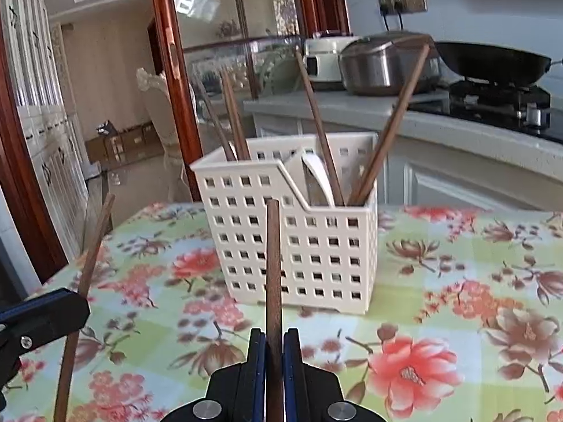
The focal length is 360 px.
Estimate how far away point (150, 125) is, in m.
5.428
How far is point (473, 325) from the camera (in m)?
0.280
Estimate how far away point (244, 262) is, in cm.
33.2
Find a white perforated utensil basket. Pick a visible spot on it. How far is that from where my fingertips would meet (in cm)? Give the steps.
Where the fingertips would meet: pixel (276, 352), depth ≈ 12.9 cm
White perforated utensil basket: pixel (327, 244), depth ≈ 29.0 cm
Ahead = object depth − fingertip depth = 29.0 − 12.9 = 16.1 cm
Right of the fingertips ≈ 4.2 cm
Down from the fingertips ≈ -4.5 cm
Total distance = √(ahead² + right² + down²) = √(16.1² + 4.2² + (-4.5)²) = 17.2 cm
